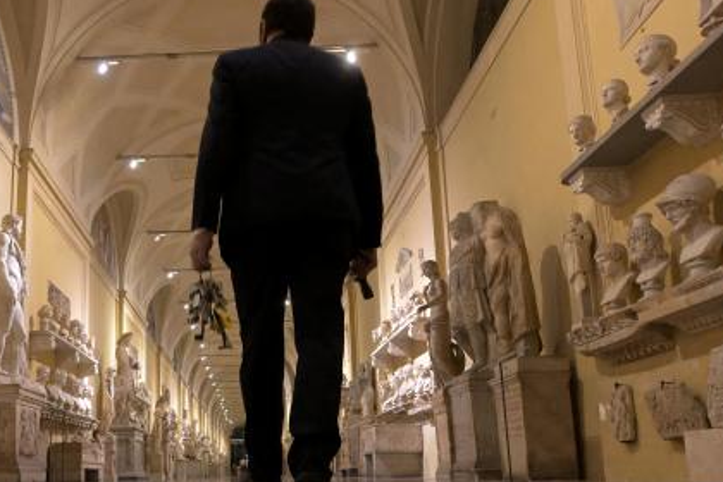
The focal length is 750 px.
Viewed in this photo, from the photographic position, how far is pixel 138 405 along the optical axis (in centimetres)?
1540

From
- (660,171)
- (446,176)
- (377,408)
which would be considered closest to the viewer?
(660,171)

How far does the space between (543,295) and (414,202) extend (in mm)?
5206

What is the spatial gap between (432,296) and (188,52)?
6.25 m

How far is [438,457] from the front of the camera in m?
9.06

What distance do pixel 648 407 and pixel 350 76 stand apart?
140 inches

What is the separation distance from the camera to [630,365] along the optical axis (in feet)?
18.5

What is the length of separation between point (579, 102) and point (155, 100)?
30.3ft

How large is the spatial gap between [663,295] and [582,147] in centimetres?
155

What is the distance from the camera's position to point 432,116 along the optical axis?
11.5m

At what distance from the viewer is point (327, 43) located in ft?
40.6

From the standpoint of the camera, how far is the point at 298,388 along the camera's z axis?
2.45 meters

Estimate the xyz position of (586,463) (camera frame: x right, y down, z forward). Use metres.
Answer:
(1.75, 1.81, 6.31)

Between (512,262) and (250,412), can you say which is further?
(512,262)

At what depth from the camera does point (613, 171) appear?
5773 millimetres

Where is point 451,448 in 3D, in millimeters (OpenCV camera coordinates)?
(894, 2152, 7849)

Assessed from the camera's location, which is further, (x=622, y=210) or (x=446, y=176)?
(x=446, y=176)

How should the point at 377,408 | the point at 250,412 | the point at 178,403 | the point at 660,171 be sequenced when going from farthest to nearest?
the point at 178,403
the point at 377,408
the point at 660,171
the point at 250,412

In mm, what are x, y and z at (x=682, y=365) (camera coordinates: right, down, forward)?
(1904, 801, 5028)

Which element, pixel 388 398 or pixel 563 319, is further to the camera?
pixel 388 398

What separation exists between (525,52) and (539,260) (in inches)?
81.4

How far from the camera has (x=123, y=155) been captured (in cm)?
1466

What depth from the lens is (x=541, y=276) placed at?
7664mm
